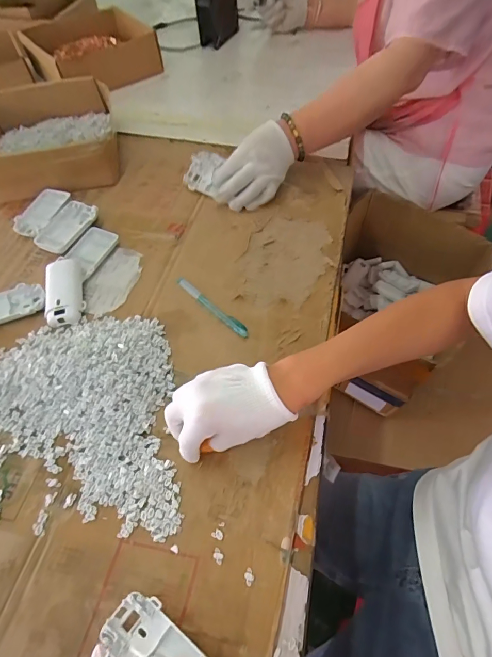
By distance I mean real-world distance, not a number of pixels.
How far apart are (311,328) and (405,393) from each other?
353 millimetres

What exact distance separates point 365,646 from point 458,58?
848 mm

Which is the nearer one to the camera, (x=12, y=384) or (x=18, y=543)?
(x=18, y=543)

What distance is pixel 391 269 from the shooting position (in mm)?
901

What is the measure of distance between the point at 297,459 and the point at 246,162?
42.5cm

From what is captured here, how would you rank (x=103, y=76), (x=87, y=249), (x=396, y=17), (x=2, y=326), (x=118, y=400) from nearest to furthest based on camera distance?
(x=118, y=400)
(x=2, y=326)
(x=87, y=249)
(x=396, y=17)
(x=103, y=76)

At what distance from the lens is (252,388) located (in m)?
0.345

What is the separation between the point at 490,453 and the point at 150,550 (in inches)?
13.78

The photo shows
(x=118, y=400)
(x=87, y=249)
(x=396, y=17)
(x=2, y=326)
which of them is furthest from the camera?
(x=396, y=17)

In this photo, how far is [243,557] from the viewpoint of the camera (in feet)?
1.113

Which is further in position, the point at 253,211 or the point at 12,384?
the point at 253,211

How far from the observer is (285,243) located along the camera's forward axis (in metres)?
0.580

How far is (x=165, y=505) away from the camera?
0.368m

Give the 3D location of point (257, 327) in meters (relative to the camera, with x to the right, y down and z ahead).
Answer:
(0.017, 0.004, 0.487)

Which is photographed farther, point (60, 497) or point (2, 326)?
point (2, 326)

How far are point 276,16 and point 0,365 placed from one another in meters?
0.877

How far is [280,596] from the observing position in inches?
12.63

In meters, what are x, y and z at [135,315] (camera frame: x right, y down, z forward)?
(-0.135, -0.011, 0.505)

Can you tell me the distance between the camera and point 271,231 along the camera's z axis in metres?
0.591

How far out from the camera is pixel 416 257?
0.871 metres

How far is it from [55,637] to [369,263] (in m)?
0.851

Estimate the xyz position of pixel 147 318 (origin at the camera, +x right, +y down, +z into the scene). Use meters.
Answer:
(-0.119, -0.007, 0.498)

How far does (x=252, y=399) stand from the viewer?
33.8cm
